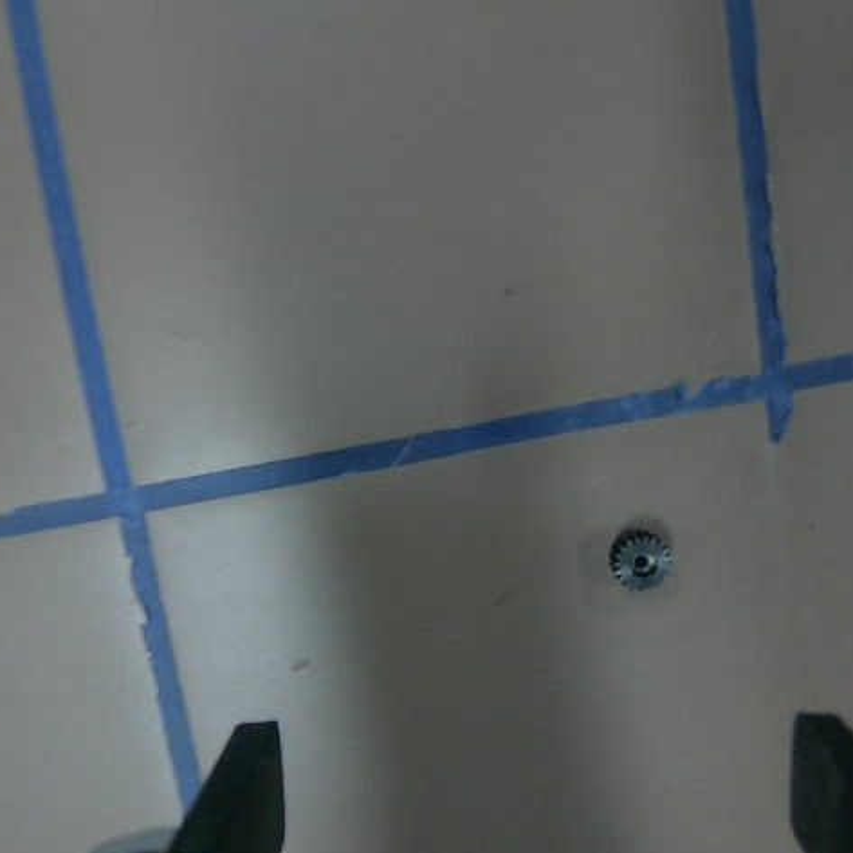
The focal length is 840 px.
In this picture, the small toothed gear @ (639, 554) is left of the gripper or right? right
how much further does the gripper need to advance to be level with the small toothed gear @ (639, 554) about 15.3 centimetres
